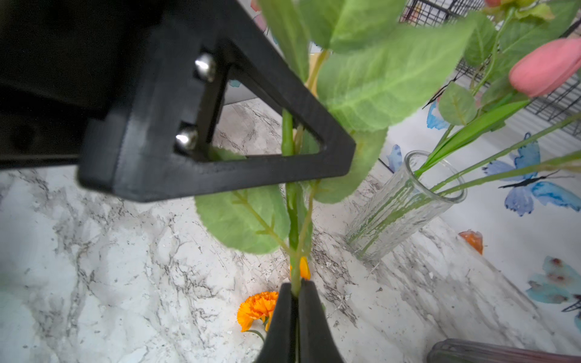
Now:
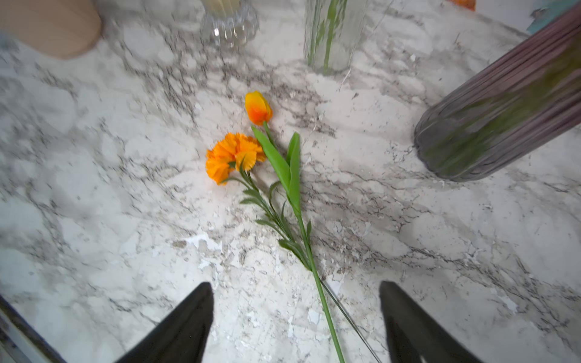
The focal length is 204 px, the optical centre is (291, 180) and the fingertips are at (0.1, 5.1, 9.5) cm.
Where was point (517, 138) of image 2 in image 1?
out of view
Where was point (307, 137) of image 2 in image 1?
[331, 313]
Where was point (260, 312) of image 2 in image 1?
out of view
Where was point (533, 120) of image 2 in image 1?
out of view
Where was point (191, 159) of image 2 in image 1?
[226, 287]
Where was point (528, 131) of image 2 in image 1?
out of view
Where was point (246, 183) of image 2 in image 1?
[265, 339]
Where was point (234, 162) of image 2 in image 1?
[266, 317]
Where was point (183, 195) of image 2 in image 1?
[205, 324]
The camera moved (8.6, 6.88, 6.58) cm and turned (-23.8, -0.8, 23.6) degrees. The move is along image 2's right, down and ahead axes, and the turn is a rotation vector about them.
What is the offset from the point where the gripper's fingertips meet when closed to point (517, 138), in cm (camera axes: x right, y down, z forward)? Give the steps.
Match in image 1: out of view, so can't triangulate
Depth by eye ≈ 17.7 cm
Right of the camera ≈ 19.7 cm
Down from the camera ≈ -3.4 cm
Offset = (right, down, depth) - fingertips = (19.7, -3.4, 17.7) - (0.1, 5.1, 9.5) = (19.6, -8.5, 8.2) cm
Between the fingers? no
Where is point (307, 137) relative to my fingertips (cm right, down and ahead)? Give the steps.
Match in image 1: (331, 313)
Lens distortion: small, but non-square pixels can throw off triangulation
Depth by eye ≈ 28.7 cm
Right of the camera ≈ 2.2 cm
Down from the camera ≈ -5.7 cm
Offset = (right, down, depth) - fingertips = (2.2, -5.7, 28.7) - (0.1, 5.1, 9.5) = (2.1, -10.8, 19.2) cm
Between the fingers? no
